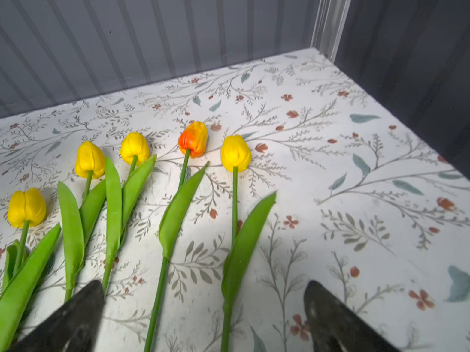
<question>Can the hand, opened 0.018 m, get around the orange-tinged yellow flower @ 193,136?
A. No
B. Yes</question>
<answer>A</answer>
